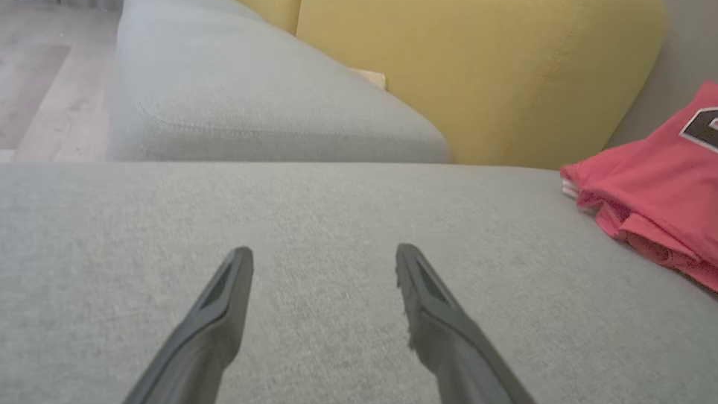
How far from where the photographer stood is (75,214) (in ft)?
0.605

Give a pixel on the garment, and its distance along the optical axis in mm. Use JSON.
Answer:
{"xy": [687, 187], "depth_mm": 347}

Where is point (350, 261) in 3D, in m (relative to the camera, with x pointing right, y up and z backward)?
(-0.005, -0.034, -0.208)

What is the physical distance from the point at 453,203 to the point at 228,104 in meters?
0.340

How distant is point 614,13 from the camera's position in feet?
2.014

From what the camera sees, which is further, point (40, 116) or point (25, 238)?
point (40, 116)

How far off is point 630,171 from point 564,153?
390 millimetres

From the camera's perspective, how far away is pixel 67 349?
11.7 cm

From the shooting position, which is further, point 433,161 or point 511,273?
point 433,161

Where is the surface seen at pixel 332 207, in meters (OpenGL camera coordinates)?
(-0.019, -0.004, -0.262)

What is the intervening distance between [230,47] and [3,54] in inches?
57.15

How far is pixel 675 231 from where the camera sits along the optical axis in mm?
328

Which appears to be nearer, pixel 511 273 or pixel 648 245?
pixel 511 273

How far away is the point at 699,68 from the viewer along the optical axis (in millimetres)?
685

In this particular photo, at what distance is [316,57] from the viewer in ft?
2.933

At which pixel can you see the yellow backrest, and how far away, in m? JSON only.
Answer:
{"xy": [478, 53], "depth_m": 0.722}

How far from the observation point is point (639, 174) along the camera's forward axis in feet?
1.222

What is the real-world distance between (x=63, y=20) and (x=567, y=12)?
2830 mm

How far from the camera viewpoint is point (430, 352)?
8.0 cm
